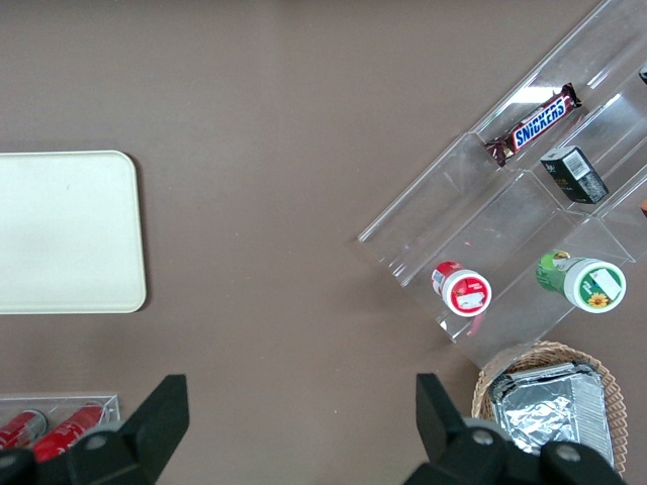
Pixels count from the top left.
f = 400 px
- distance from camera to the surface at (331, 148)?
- ~595mm.
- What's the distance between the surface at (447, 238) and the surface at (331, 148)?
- ~221mm.
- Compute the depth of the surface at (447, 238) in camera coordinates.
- ~604mm.
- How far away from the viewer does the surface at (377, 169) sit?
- ~599mm.
